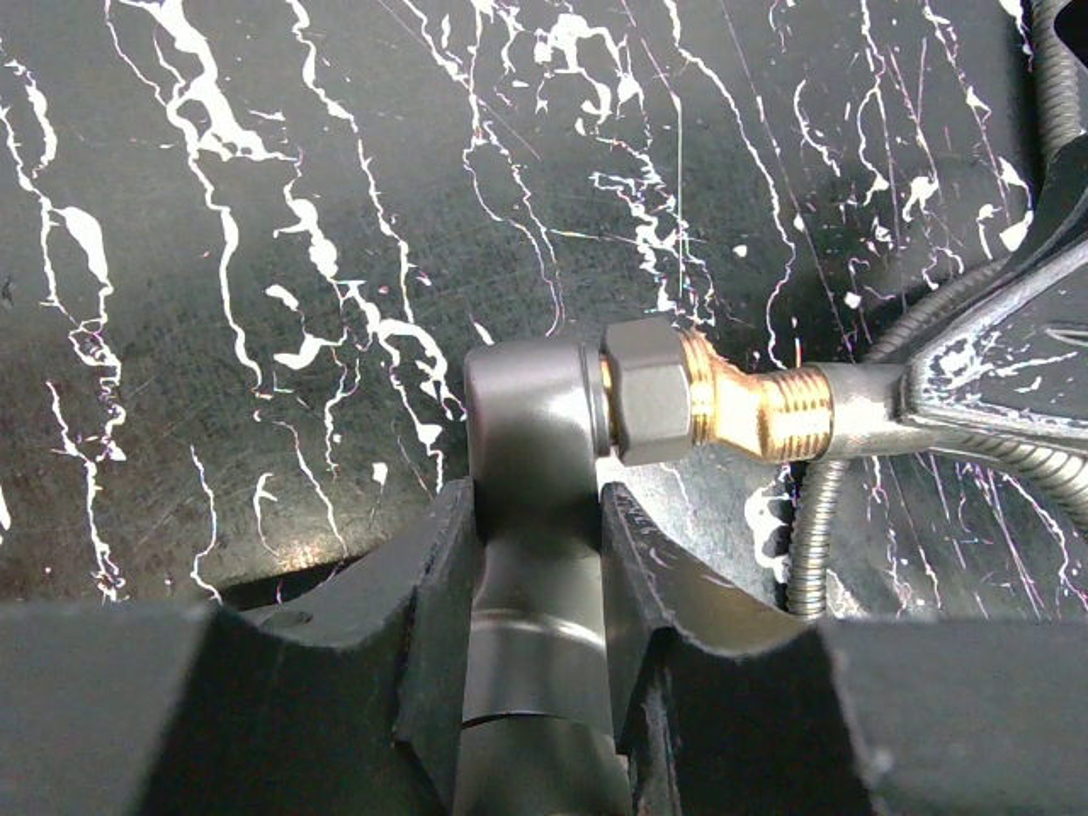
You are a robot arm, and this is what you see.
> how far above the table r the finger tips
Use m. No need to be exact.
0.08 m.
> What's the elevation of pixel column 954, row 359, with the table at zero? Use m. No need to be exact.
0.11 m.
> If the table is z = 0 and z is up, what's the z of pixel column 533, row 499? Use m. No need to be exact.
0.10 m.
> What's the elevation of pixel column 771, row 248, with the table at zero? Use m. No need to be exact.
0.00 m.
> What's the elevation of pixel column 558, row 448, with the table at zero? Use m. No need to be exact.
0.10 m.
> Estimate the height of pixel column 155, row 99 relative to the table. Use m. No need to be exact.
0.00 m.
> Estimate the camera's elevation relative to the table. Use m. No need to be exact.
0.23 m.
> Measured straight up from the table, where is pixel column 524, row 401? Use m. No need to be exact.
0.11 m.
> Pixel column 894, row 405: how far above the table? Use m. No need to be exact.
0.10 m.
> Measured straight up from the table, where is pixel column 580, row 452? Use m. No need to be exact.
0.10 m.
